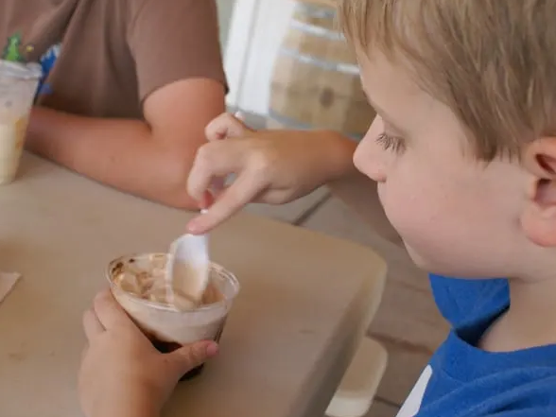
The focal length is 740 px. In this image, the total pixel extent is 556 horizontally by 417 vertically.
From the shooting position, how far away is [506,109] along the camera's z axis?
0.45m

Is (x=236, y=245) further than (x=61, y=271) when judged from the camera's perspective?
Yes

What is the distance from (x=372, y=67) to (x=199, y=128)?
18.8 inches

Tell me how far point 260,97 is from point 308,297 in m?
2.79

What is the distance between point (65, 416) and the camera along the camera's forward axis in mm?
520

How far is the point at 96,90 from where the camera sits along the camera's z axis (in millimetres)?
1105

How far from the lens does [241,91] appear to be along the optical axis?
11.4 ft

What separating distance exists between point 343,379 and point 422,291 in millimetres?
1239

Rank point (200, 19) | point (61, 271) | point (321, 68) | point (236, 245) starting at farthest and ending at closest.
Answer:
point (321, 68) > point (200, 19) > point (236, 245) > point (61, 271)

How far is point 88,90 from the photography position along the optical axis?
43.6 inches

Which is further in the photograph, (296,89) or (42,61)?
(296,89)

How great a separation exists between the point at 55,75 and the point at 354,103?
1.77 meters

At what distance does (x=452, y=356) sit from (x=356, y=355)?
0.34 meters

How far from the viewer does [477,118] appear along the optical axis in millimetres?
465

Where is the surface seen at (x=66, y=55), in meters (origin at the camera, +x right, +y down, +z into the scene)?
(-0.31, -0.22, 1.07)

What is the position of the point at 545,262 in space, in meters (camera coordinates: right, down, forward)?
(0.19, 0.04, 0.52)

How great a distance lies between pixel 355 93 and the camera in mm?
2705

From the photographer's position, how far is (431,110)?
0.49m

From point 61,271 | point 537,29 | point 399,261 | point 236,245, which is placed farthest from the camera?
point 399,261

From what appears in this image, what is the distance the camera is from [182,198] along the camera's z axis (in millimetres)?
870

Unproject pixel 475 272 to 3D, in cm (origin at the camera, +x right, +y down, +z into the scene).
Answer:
(15, 5, 56)

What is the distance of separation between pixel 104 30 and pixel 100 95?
100mm

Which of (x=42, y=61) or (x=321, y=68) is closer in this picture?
(x=42, y=61)
